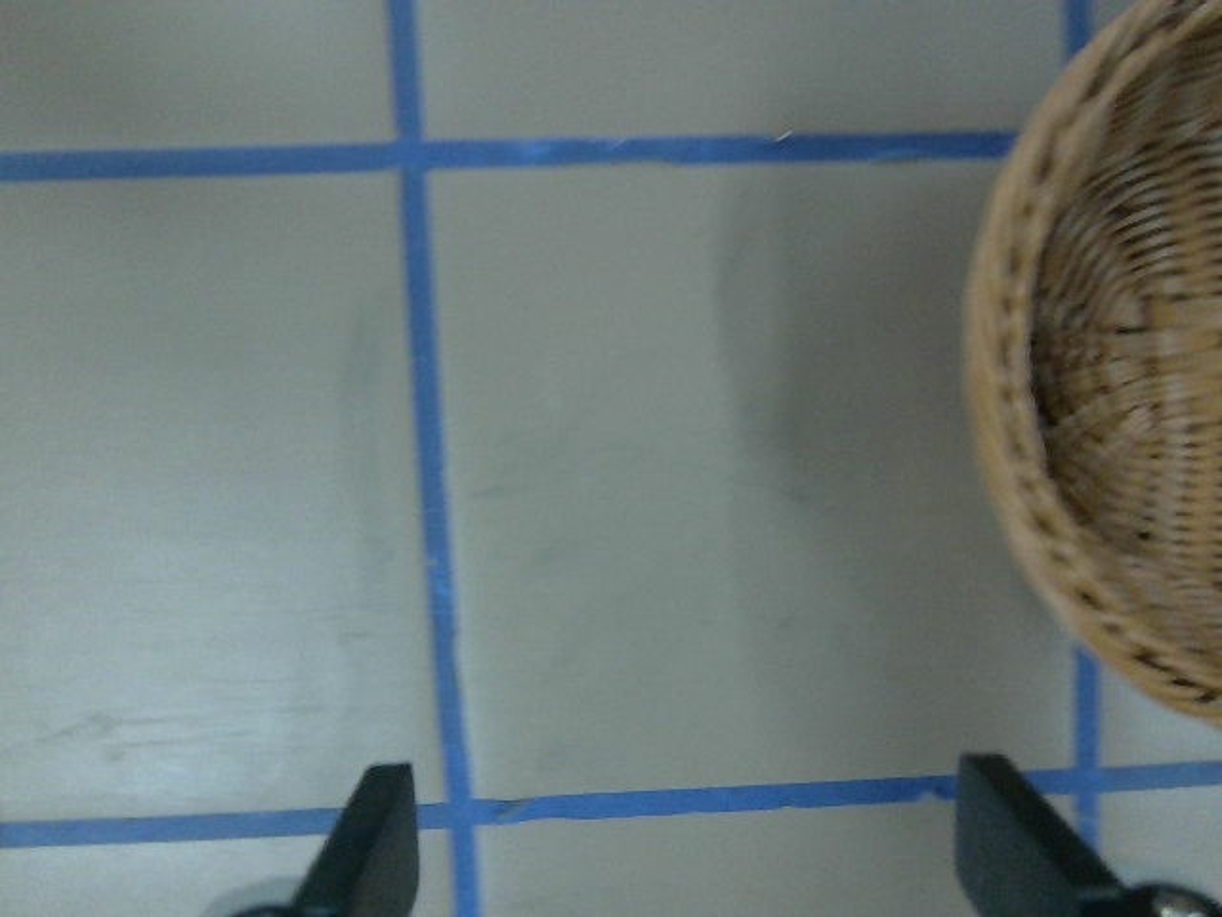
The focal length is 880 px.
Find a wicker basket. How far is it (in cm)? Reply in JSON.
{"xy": [1096, 272], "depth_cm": 31.3}
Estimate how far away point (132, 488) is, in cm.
30.9
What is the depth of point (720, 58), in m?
0.305
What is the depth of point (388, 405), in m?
0.310
